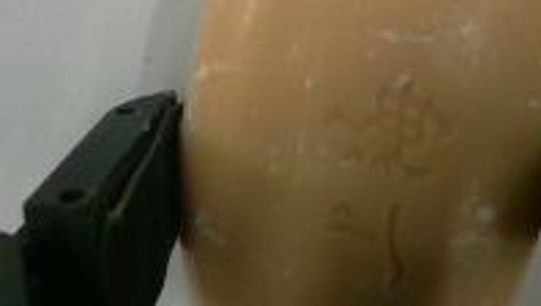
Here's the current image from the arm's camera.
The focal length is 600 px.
The distance of the spot at (277, 274) from the tan oval soap bar located at (375, 129) is about 0.024 m.
Measured in 3D, the distance from the spot at (168, 233) to the spot at (252, 239) is 0.014 m.
Between the spot at (121, 58) and the spot at (217, 230), the distance is 0.044 m.
The distance between the camera and the spot at (121, 58) comes out to 0.111 m.
Relative to the camera, the tan oval soap bar located at (375, 129) sits at a depth of 0.073 m.
The distance between the lens and the spot at (192, 121) is 0.082 m.
The segment joining the spot at (192, 121) and the spot at (389, 249) has a length of 0.031 m.
